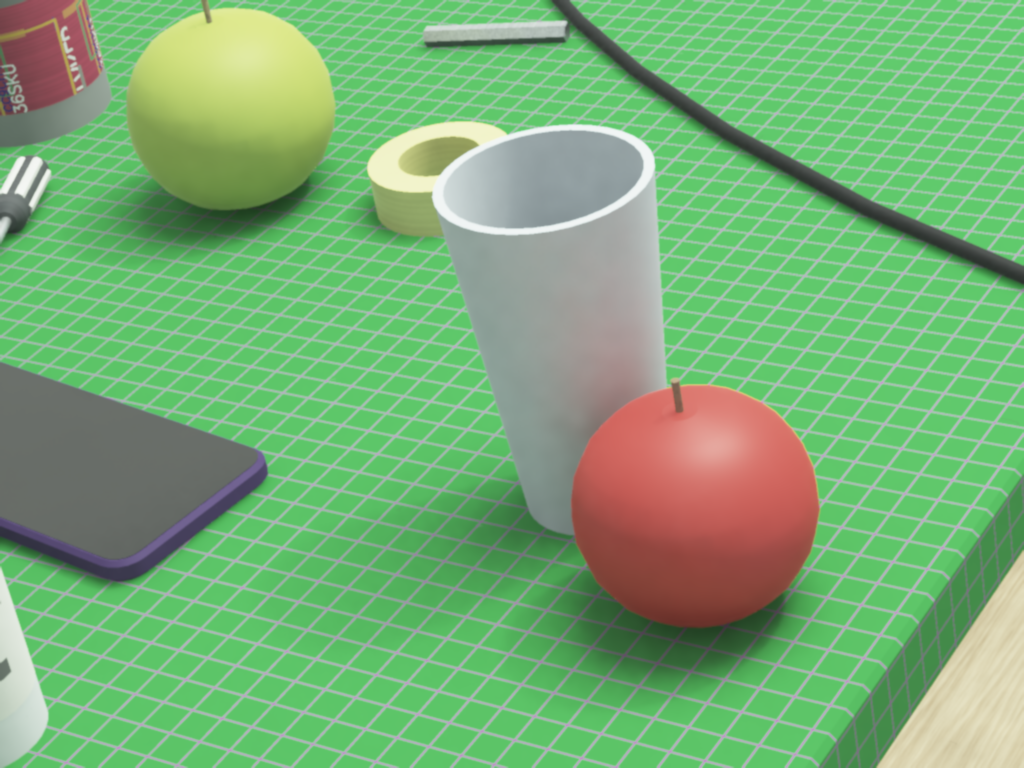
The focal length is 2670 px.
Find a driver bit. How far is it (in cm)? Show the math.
Location: (496, 34)
Edge pixels: (423, 37), (569, 31)
Span in the image = √((569 − 423)² + (37 − 31)²) = 146 px
Actual span ≈ 6.4 cm
Distance from the camera = focal length × actual span ÷ span in the image = 2670 × 6.4 ÷ 146 = 117.0 cm
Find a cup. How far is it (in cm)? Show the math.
Location: (558, 290)
Edge pixels: (481, 353), (661, 297)
Span in the image = √((661 − 481)² + (353 − 297)²) = 189 px
Actual span ≈ 5.6 cm
Distance from the camera = focal length × actual span ÷ span in the image = 2670 × 5.6 ÷ 189 = 79.1 cm
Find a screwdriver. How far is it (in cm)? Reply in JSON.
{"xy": [22, 193], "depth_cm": 105.3}
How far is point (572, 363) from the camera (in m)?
0.777
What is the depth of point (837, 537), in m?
0.795
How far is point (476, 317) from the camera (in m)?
0.784
